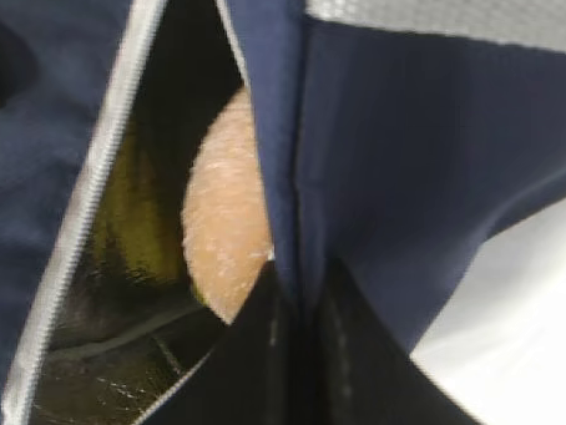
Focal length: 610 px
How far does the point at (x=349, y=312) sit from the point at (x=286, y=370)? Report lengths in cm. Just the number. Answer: 1.5
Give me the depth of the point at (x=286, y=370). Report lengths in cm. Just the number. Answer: 8.6
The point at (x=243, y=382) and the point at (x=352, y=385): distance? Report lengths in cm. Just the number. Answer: 1.4
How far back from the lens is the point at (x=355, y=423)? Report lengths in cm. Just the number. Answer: 7.0
